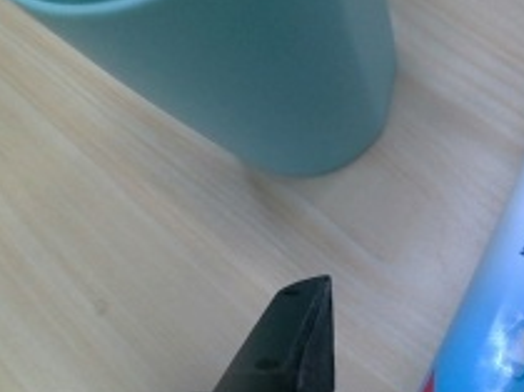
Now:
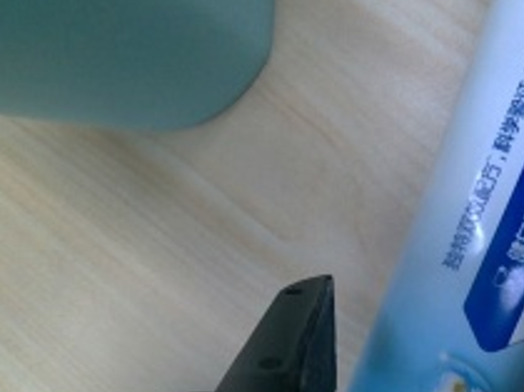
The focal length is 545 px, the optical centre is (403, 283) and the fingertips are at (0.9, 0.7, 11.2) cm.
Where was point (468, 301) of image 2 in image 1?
out of view
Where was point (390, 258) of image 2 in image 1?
[467, 272]
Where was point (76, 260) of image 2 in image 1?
[204, 272]
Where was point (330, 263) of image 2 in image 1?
[417, 279]
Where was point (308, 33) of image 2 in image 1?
[412, 118]
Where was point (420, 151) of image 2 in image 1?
[492, 200]
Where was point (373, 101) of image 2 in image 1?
[459, 164]
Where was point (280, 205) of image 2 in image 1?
[381, 235]
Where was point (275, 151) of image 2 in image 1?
[381, 195]
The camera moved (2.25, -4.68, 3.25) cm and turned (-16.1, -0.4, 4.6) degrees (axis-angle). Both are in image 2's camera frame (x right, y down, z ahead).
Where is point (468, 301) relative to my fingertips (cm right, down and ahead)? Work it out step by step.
Match in image 1: out of view, so can't triangulate
Depth: about 10.3 cm
Right of the camera = (x - centre x) * depth / focal length = (468 - 403) * 10.3 / 545 = 1.2 cm
Down from the camera = (y - centre y) * depth / focal length = (301 - 283) * 10.3 / 545 = 0.3 cm
Offset = (right, down, depth) - fingertips = (1.2, 0.3, 10.3) - (0.9, 0.7, 11.2) = (0.3, -0.4, -0.9) cm
Would closing now pinch that exact spot? yes
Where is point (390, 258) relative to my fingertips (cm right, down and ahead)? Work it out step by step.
Match in image 1: (467, 272)
Lens distortion: small
With the camera's turn undone = (467, 272) rotated by (16.1, 0.4, -4.6) degrees = (467, 108)
Disparity in y = 108 - 258 = -150 px
Pixels from centre = 108 - 283 = -175 px
Depth = (focal length * move down - pixels from centre * move ahead) / disparity = (545 * (-4.68) - (-175) * 3.25) / (-150) = (-2550.6 - (-568.75)) / (-150) = -1981.85 / (-150) = 13.2 cm
Right of the camera = (x - centre x) * depth / focal length = (390 - 403) * 13.2 / 545 = -0.3 cm
Down from the camera = (y - centre y) * depth / focal length = (258 - 283) * 13.2 / 545 = -0.6 cm
Offset = (right, down, depth) - fingertips = (-0.3, -0.6, 13.2) - (0.9, 0.7, 11.2) = (-1.2, -1.3, 2.0) cm
Would closing now pinch that exact spot? no
